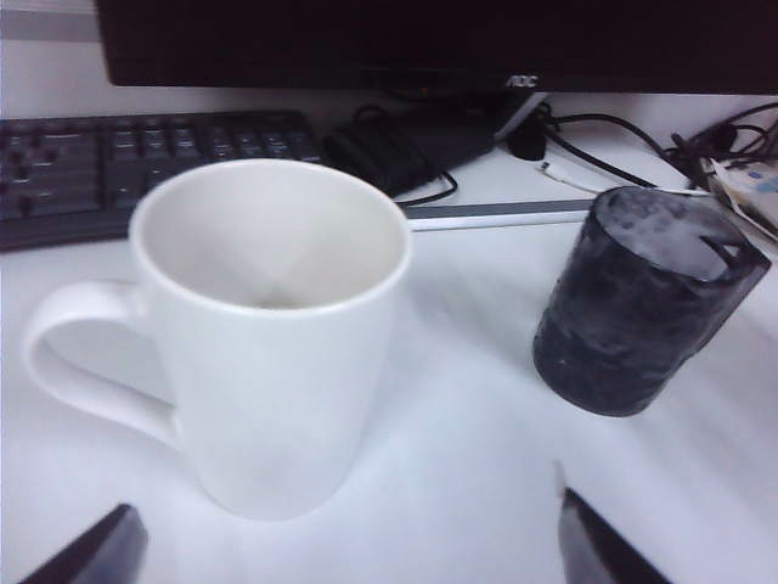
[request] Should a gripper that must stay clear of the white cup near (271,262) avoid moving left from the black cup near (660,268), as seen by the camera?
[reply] yes
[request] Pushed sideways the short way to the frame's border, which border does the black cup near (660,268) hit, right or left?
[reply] right
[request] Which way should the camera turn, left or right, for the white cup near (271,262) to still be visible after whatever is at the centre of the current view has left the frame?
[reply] left
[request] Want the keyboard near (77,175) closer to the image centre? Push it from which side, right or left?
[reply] left
